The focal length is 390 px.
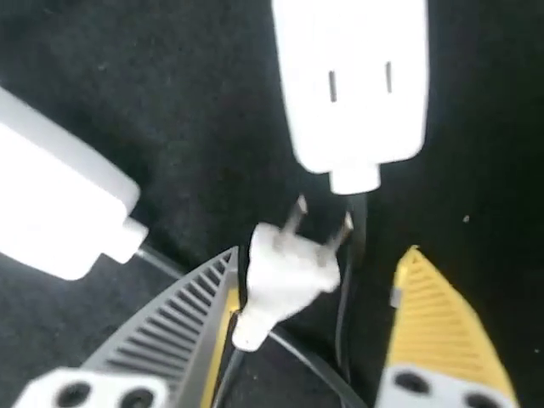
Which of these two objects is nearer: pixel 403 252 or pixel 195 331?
pixel 195 331

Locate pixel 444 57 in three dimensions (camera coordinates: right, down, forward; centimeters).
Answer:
(4.6, -3.6, 9.9)

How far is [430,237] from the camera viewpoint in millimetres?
113

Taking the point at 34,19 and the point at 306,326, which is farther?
the point at 306,326

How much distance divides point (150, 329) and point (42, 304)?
0.169 feet

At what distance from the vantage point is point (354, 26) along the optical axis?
0.07 meters

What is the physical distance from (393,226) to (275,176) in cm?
3.7

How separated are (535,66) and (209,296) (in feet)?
0.34

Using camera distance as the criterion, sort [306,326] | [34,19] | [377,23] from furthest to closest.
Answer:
[306,326] → [34,19] → [377,23]

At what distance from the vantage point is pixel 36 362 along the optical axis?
0.417 ft

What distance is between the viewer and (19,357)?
0.13 metres

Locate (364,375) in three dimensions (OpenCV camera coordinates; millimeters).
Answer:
(33, 58, 128)

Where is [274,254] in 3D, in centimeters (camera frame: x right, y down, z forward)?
(0.3, 1.4, 9.8)

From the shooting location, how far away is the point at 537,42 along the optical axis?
97 millimetres

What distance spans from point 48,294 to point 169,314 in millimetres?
49

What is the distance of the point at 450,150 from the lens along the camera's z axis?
0.347 ft

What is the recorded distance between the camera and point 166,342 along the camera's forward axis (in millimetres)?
88

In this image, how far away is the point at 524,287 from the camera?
0.12 metres

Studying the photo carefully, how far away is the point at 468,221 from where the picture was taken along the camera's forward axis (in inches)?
4.39

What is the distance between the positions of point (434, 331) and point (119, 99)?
96 mm

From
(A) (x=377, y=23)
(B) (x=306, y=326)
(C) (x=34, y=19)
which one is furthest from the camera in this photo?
(B) (x=306, y=326)

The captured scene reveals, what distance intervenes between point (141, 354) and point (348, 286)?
0.06 m

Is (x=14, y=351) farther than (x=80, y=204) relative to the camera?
Yes
